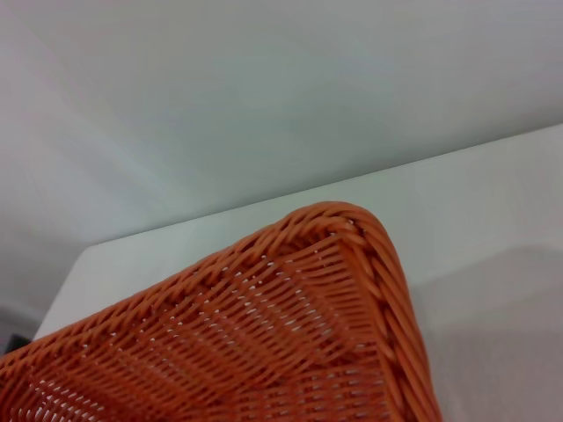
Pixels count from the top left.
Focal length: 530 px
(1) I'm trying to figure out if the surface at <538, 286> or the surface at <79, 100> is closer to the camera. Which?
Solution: the surface at <538, 286>
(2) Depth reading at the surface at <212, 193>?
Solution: roughly 55.1 centimeters
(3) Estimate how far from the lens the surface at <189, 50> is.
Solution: roughly 38.7 centimeters
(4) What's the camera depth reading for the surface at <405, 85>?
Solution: roughly 36.8 centimeters
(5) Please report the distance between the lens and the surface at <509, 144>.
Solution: roughly 37.6 centimeters
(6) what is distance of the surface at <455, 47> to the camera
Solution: roughly 33.3 centimeters
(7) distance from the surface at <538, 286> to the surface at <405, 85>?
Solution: roughly 15.6 centimeters
